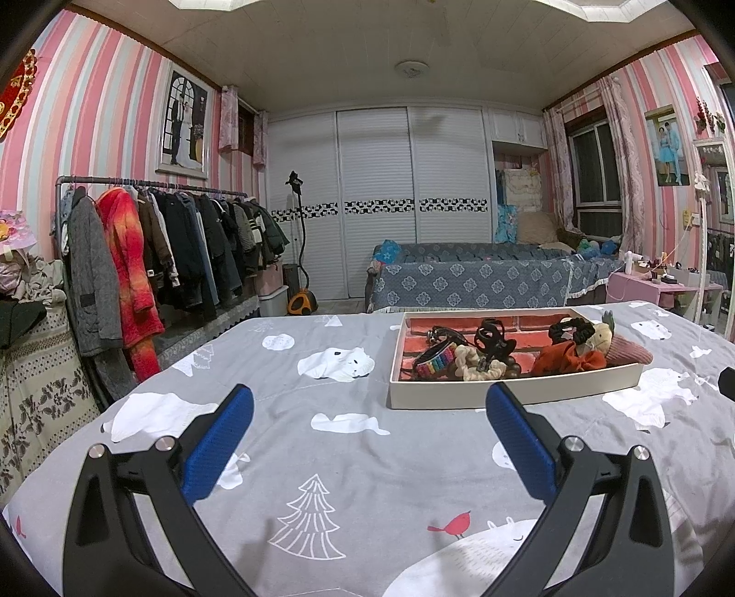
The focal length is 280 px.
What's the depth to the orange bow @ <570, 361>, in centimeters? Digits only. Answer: 26.0
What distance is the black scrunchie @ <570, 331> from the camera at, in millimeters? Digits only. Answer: 319
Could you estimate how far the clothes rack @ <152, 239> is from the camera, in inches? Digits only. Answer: 41.8
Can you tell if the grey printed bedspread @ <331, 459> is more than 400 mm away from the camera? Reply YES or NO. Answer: NO
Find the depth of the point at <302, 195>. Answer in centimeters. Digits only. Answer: 346.1
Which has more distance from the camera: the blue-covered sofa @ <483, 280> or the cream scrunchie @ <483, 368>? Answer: blue-covered sofa
